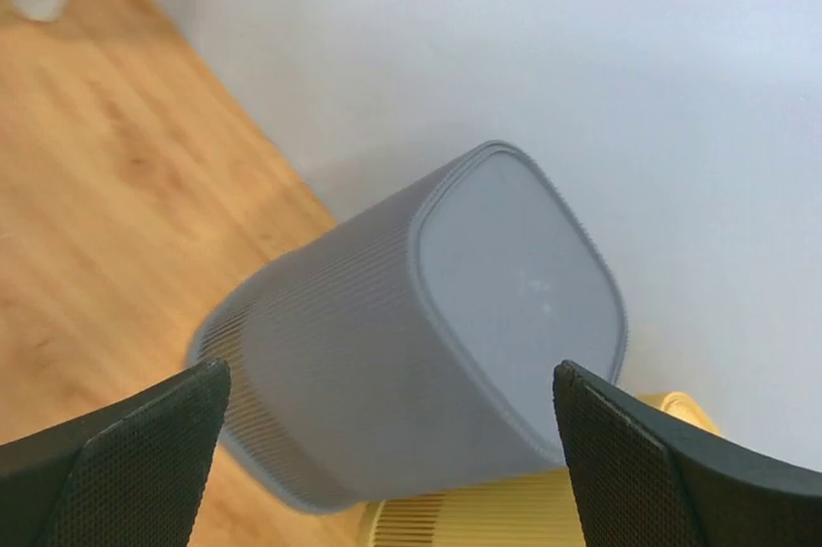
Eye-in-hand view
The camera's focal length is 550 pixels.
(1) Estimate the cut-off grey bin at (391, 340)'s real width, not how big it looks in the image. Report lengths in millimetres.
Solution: I'd say 208 millimetres.
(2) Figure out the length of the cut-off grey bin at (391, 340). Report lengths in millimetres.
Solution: I'd put the cut-off grey bin at (391, 340) at 362 millimetres.
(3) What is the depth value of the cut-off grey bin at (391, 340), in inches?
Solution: Somewhere near 13.1 inches.
